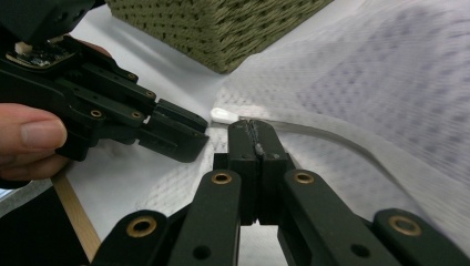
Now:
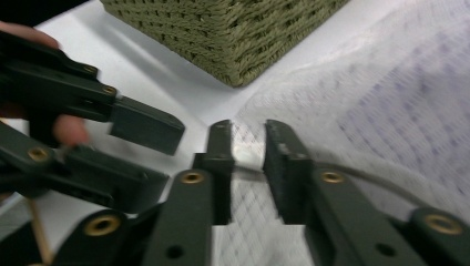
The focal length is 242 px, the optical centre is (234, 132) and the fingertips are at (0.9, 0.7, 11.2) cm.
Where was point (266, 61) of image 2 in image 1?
[246, 54]
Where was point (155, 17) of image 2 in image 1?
[159, 18]
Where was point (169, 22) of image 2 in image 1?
[170, 22]
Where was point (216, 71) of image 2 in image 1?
[207, 60]
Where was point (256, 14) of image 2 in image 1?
[238, 17]
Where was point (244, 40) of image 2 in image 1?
[229, 35]
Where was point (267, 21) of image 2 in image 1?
[247, 23]
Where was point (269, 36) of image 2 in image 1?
[249, 34]
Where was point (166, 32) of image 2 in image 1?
[167, 31]
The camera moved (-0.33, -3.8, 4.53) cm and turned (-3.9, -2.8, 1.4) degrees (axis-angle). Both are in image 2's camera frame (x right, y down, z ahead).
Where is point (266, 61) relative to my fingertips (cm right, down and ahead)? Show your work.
Same point in image 1: (246, 54)
Lens distortion: small
Without the rotation = (246, 54) rotated by (3.9, 2.8, -1.4) degrees = (256, 35)
Parallax in y = 35 - 61 = -26 px
Pixels from centre = 35 - 132 = -97 px
Depth = (focal length × move down - pixels from centre × move ahead) / parallax = (242 × (-3.8) - (-97) × 4.53) / (-26) = (-919.6 - (-439.41)) / (-26) = -480.19 / (-26) = 18.5 cm
Right of the camera = (x - centre x) × depth / focal length = (266 - 234) × 18.5 / 242 = 2.4 cm
Down from the camera = (y - centre y) × depth / focal length = (61 - 132) × 18.5 / 242 = -5.4 cm
Offset = (right, down, depth) - fingertips = (2.4, -5.4, 18.5) - (0.9, 0.7, 11.2) = (1.5, -6.1, 7.3) cm
Between the fingers? no
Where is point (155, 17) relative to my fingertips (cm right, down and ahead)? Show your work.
Same point in image 1: (159, 18)
Lens distortion: small
Without the rotation = (159, 18) rotated by (3.9, 2.8, -1.4) degrees = (166, 1)
Parallax in y = 1 - 17 = -16 px
Pixels from centre = 1 - 132 = -131 px
Depth = (focal length × move down - pixels from centre × move ahead) / parallax = (242 × (-3.8) - (-131) × 4.53) / (-16) = (-919.6 - (-593.43)) / (-16) = -326.17 / (-16) = 20.4 cm
Right of the camera = (x - centre x) × depth / focal length = (155 - 234) × 20.4 / 242 = -6.7 cm
Down from the camera = (y - centre y) × depth / focal length = (17 - 132) × 20.4 / 242 = -9.7 cm
Offset = (right, down, depth) - fingertips = (-6.7, -9.7, 20.4) - (0.9, 0.7, 11.2) = (-7.6, -10.4, 9.2) cm
Between the fingers? no
